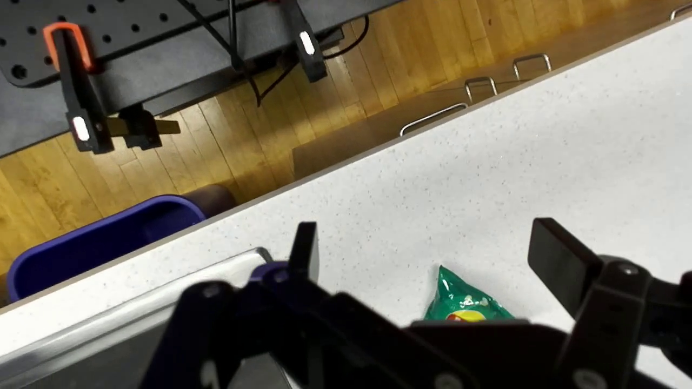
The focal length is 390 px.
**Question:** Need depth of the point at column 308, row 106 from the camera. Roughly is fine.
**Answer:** 1.20 metres

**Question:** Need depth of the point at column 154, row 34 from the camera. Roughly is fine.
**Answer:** 0.34 metres

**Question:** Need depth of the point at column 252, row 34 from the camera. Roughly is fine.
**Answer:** 0.36 metres

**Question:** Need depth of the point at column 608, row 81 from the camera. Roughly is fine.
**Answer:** 0.44 metres

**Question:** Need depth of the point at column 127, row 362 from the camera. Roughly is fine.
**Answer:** 0.43 metres

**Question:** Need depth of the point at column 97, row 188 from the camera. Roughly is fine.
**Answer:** 1.19 metres

